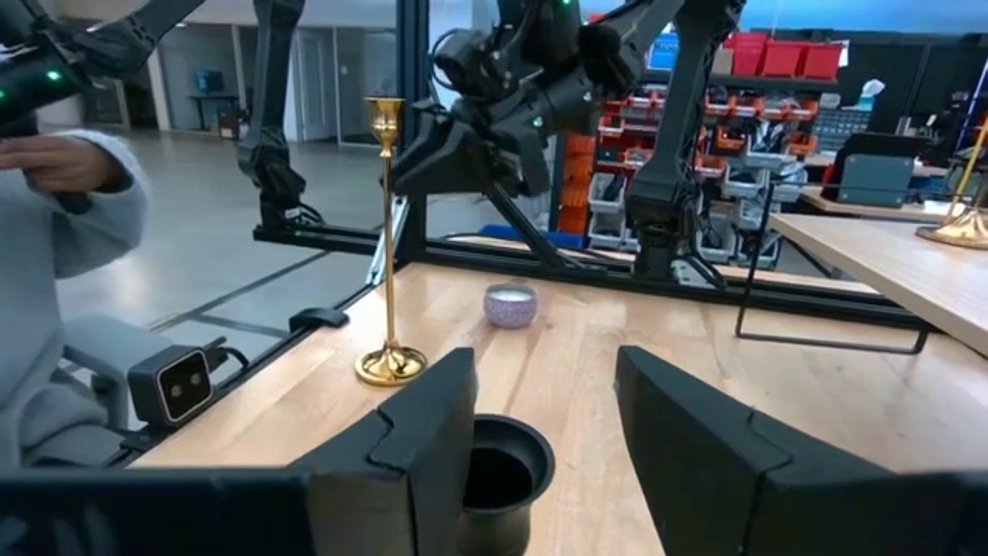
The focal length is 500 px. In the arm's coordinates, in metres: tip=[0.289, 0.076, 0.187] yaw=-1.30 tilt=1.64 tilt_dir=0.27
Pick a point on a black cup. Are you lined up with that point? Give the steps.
Black cup: at (513, 462)
Going straight down, the gripper lands at: (536, 457)
Offset right in the image ≈ -0.005 m
Offset up in the image ≈ 0.004 m
Image right, in the arm's axes = (cos(yaw), sin(yaw)) = (cos(-1.30), sin(-1.30)) = (0.267, -0.964)
Image up, in the arm's axes = (-sin(yaw), cos(yaw)) = (0.964, 0.267)
Move = offset right × image right + offset up × image up = -0.005 × (0.267, -0.964) + 0.004 × (0.964, 0.267) = (0.003, 0.006) m
Target = tip + move = (0.289, 0.076) + (0.003, 0.006) = (0.292, 0.082) m
Length of the move = √(0.003² + 0.006²) = 0.007 m
Lined up (within 0.02 m)? 0.007 < 0.02, so yes
